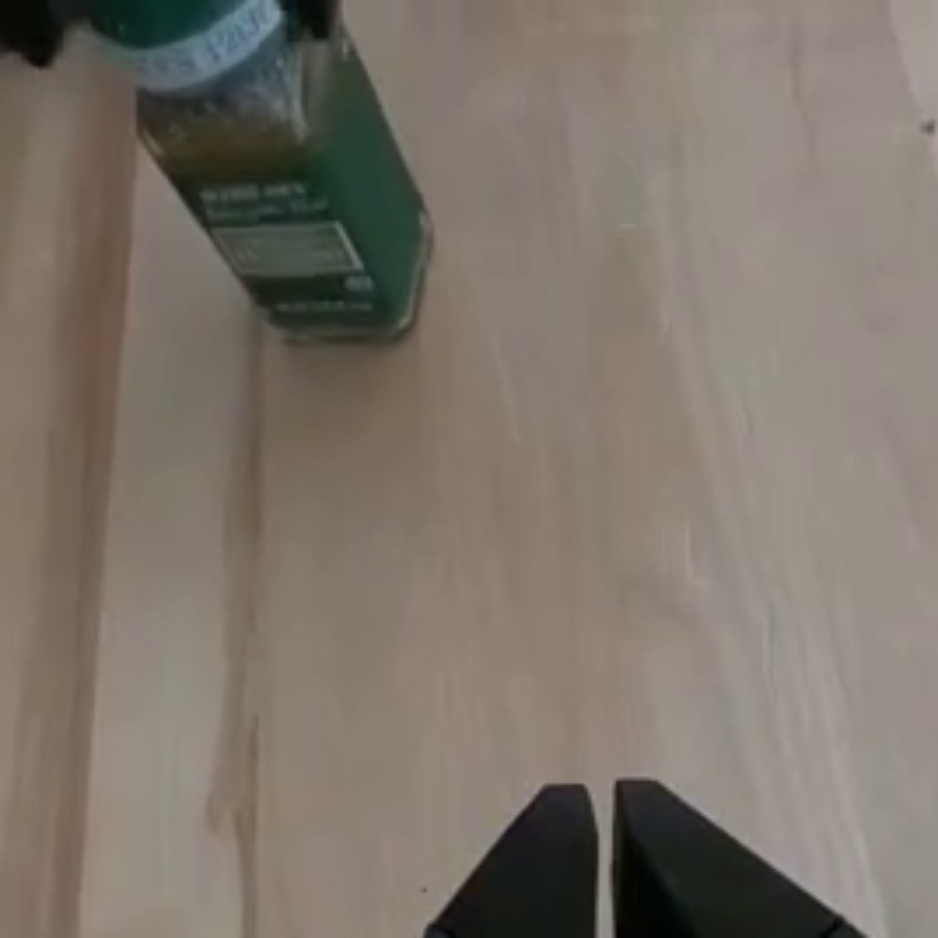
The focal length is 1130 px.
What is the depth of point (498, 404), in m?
0.300
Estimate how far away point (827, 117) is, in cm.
30.6
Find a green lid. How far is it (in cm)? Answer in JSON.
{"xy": [183, 54], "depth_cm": 22.9}
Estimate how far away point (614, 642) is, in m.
0.267
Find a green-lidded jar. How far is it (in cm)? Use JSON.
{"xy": [267, 138], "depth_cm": 24.8}
